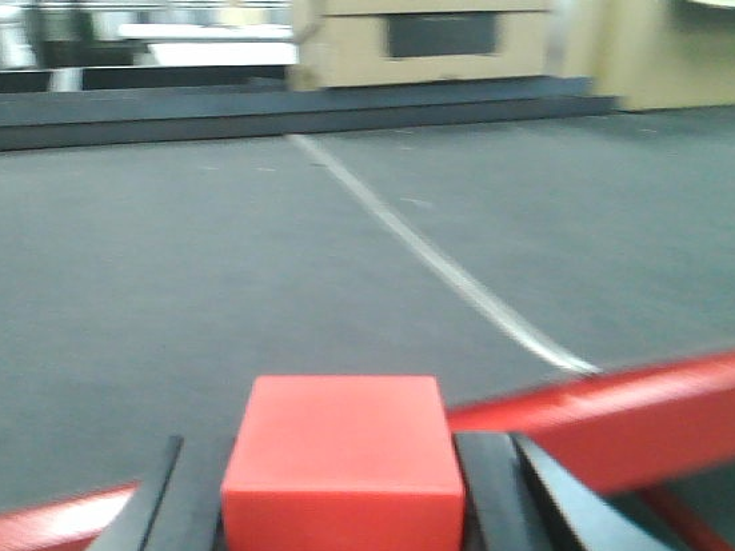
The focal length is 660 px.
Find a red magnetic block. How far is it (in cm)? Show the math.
Pixel: (343, 490)
Endpoints: (223, 508), (463, 508)
Size in pixels = 463 - 223 = 240 px
Actual size ≈ 3.2 cm
Distance = focal length * actual size / size in pixels = 660 * 3.2 / 240 = 8.8 cm
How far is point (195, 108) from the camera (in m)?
1.214
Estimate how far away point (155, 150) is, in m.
1.139
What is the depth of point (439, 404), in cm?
10.8
